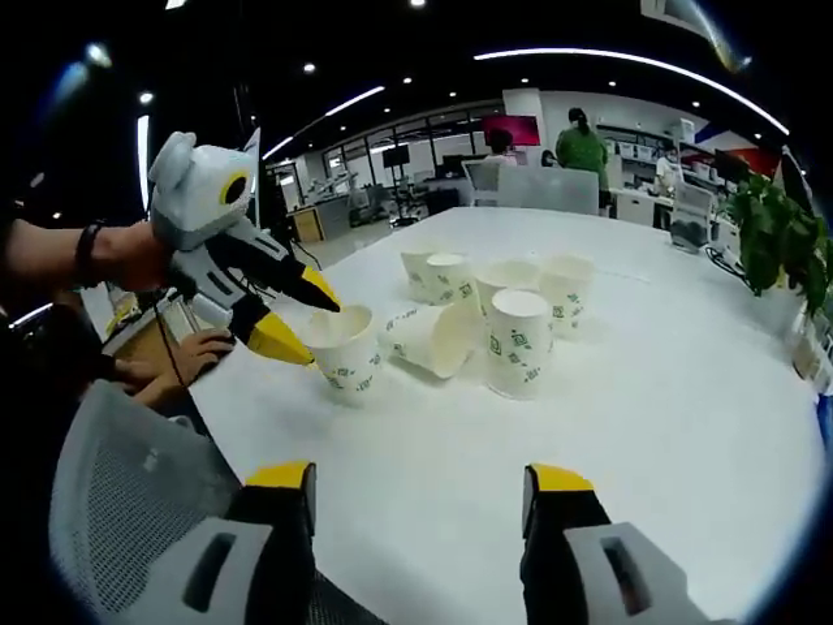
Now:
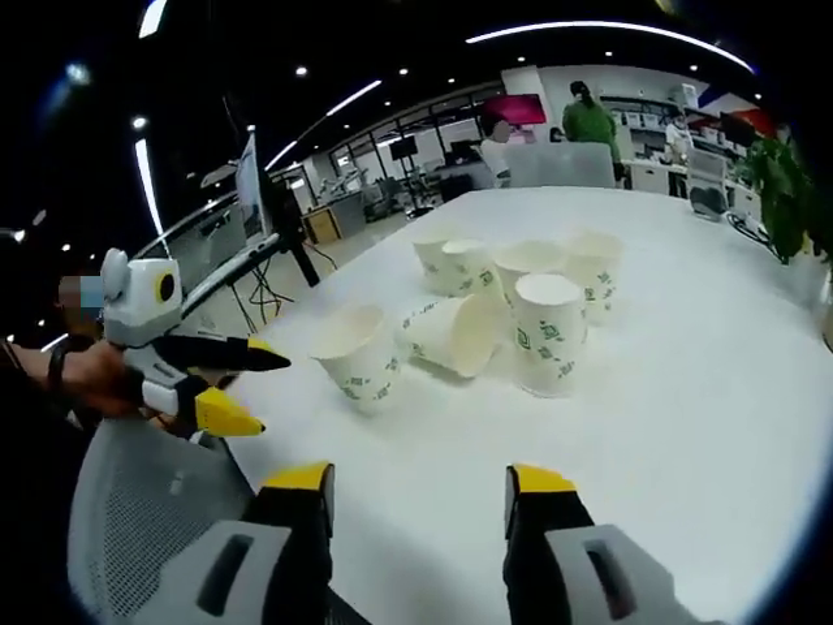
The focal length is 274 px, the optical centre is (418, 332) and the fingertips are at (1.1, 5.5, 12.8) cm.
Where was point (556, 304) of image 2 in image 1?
[526, 316]
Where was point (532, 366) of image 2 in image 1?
[502, 370]
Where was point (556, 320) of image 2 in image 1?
[525, 330]
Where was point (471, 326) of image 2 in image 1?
[449, 332]
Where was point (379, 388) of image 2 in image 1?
[362, 380]
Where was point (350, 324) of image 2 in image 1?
[339, 320]
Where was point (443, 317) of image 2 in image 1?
[424, 322]
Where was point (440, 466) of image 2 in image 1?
[416, 456]
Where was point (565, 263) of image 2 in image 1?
[539, 282]
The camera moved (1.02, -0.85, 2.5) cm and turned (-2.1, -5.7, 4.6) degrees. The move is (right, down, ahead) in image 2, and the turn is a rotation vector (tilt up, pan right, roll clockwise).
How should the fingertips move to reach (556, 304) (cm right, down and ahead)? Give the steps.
In image 1: (526, 316)
Lens distortion: small
Corrected for the turn = (526, 316) rotated by (2.1, 5.7, -4.6) degrees = (557, 295)
Disparity in y = 295 - 304 = -9 px, too small to triangulate
Depth ~ 17.0 cm
Right of the camera ~ 9.5 cm
Down from the camera ~ -1.9 cm
Offset = (right, down, depth) - fingertips = (9.5, -1.9, 17.0) - (1.1, 5.5, 12.8) = (8.4, -7.4, 4.2) cm
Would closing now pinch that exact spot? no
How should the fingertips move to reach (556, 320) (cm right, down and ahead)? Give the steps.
In image 1: (525, 330)
Lens distortion: too large to triangulate
Depth ~ 17.5 cm
Right of the camera ~ 9.7 cm
Down from the camera ~ -0.8 cm
Offset = (right, down, depth) - fingertips = (9.7, -0.8, 17.5) - (1.1, 5.5, 12.8) = (8.6, -6.3, 4.7) cm
Would closing now pinch that exact spot? no
